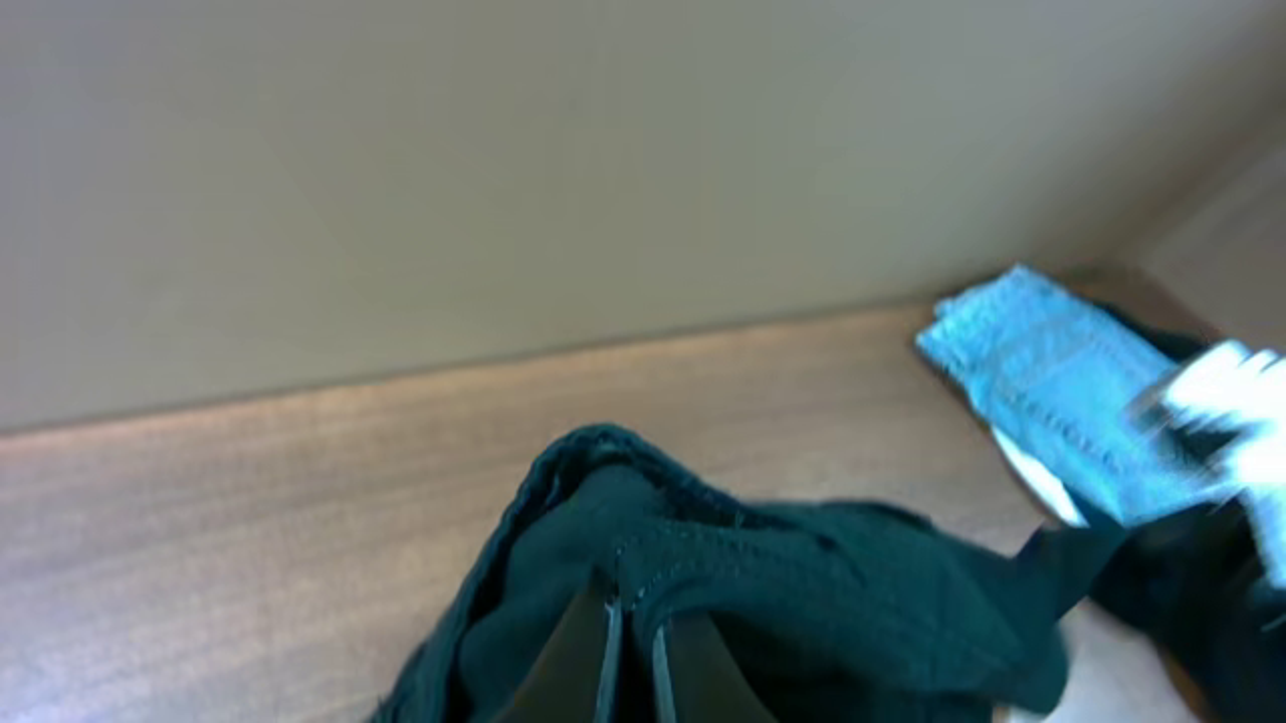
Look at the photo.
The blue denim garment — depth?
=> 58.5 centimetres
